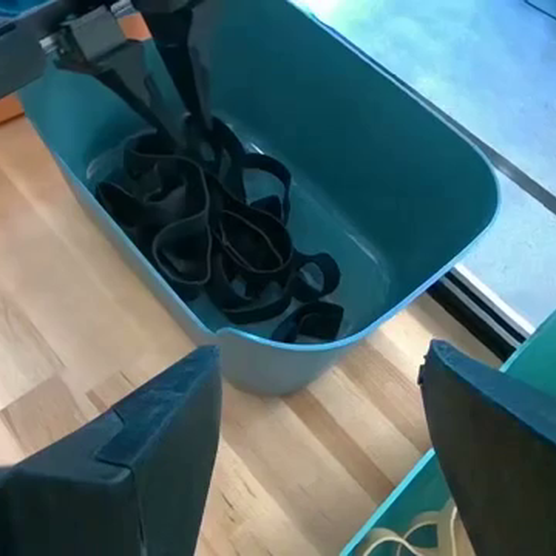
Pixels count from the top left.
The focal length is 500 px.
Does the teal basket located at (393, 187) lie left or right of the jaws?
Right, I think.
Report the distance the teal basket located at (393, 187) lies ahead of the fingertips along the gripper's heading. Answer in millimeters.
I'd say 254 millimeters.
